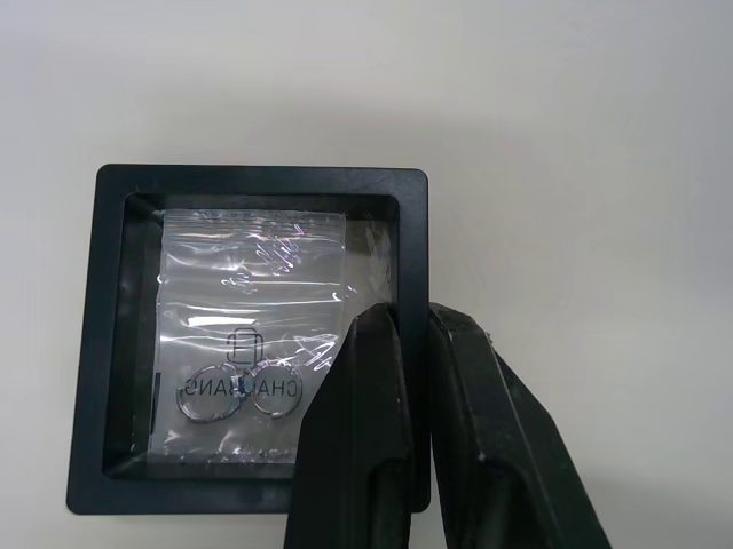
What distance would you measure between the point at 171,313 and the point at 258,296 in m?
0.018

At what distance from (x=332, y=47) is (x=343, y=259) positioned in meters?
0.060

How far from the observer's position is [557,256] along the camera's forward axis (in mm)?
110

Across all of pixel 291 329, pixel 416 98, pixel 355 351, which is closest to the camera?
pixel 355 351

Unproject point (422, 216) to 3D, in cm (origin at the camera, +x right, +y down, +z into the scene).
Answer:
(1.1, -1.1, 8.9)

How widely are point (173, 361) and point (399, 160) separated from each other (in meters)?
0.069

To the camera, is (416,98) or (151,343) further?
(416,98)

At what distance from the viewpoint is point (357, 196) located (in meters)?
0.091

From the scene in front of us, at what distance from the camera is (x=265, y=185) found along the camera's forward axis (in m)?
0.090

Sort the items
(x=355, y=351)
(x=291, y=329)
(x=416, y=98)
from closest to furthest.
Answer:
(x=355, y=351)
(x=291, y=329)
(x=416, y=98)

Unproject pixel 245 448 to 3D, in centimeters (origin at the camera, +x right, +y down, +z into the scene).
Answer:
(-2.4, 3.6, 9.1)

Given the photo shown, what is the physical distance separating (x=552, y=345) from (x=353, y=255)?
5.2cm

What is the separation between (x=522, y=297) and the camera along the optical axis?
0.108 metres

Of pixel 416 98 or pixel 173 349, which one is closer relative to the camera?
pixel 173 349

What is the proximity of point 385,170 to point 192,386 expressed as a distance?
2.30 inches

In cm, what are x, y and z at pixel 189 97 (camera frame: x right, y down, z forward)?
(-4.5, -4.4, 11.4)

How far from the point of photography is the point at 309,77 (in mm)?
117

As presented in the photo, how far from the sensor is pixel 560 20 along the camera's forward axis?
4.78 inches

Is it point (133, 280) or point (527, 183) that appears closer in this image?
point (133, 280)

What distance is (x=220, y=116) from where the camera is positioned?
0.373 ft

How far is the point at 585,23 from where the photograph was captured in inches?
4.78

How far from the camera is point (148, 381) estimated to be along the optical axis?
9.2cm
